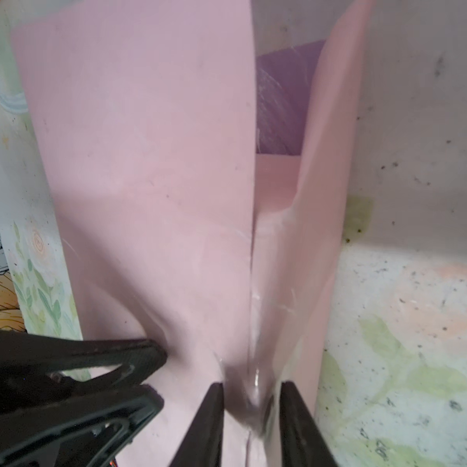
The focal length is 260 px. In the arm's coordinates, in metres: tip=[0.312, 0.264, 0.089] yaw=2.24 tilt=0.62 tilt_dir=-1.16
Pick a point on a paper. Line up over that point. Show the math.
Paper: at (202, 269)
Spot straight below the gripper: (248, 397)
Error right in the image: about -0.017 m
Error up in the image: about 0.043 m
Image right, in the arm's axes = (cos(yaw), sin(yaw)) = (cos(2.24), sin(2.24)) = (-0.620, 0.784)
Image up, in the arm's axes = (-sin(yaw), cos(yaw)) = (-0.784, -0.620)
Move = error right * image right + error up * image up = -0.017 * (-0.620, 0.784) + 0.043 * (-0.784, -0.620) = (-0.023, -0.040) m
Goal = tip + move = (0.312, 0.264) + (-0.023, -0.040) = (0.289, 0.224) m
Length of the move = sqrt((-0.023)^2 + (-0.040)^2) = 0.046 m
Lined up before moving (within 0.02 m)? 0.046 >= 0.02, so no
